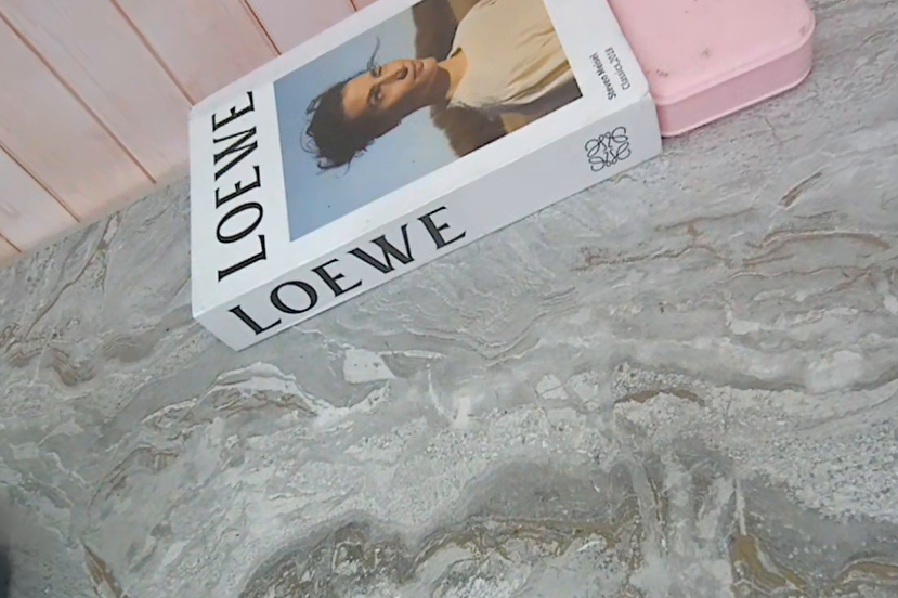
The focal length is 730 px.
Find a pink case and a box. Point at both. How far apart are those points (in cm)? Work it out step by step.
Pink case: at (707, 3), depth ≈ 38.1 cm
Box: at (469, 99), depth ≈ 40.4 cm
Offset in the image plane ≈ 13.1 cm
Depth offset = 40.4 − 38.1 = 2.3 cm
Distance = √(offset in the image plane² + depth offset²) = √(13.1² + 2.3²) = 13.3 cm
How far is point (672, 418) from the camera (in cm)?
32.8
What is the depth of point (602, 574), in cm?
31.0
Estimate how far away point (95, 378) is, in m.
0.489
